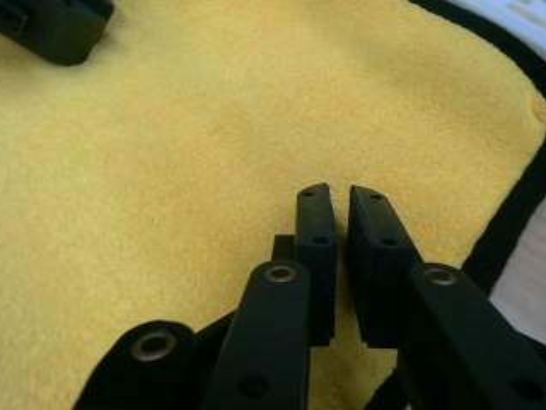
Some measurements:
Point to the towel.
Answer:
161,128
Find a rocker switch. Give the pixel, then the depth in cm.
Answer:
No rocker switch in view, so I can't say.
How far is point 19,67 away from point 536,17 in cm? Tell me briefly.
Answer:
Roughly 20.5 cm in a straight line.
